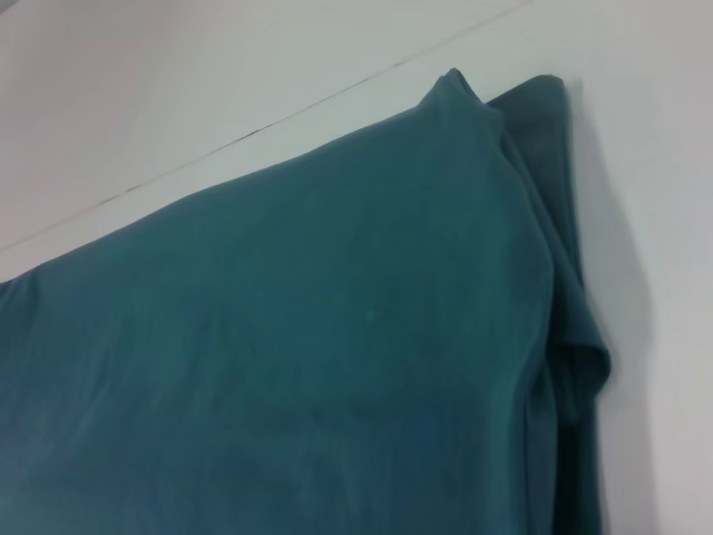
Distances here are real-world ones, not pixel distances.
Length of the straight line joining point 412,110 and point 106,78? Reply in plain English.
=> My estimate is 41.7 cm.
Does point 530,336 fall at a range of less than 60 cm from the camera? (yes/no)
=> yes
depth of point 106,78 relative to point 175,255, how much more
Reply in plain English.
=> 24.5 cm, approximately.
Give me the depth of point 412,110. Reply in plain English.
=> That's 35.0 cm.
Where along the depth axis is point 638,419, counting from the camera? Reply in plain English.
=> Close to 21.5 cm.
